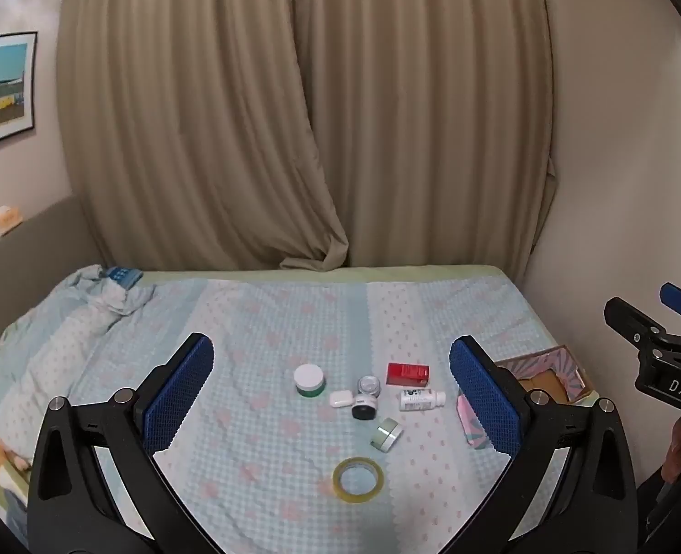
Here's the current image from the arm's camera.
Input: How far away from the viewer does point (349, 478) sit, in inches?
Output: 17.3 in
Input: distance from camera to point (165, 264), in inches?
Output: 39.8 in
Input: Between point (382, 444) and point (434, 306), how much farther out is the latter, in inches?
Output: 12.6 in
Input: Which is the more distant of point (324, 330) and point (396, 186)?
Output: point (396, 186)
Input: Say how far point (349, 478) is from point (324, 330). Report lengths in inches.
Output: 15.7 in
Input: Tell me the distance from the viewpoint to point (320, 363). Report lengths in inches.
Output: 26.2 in
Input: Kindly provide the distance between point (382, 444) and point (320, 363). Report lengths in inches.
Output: 10.0 in
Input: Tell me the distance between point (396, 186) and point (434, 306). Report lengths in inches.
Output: 17.2 in
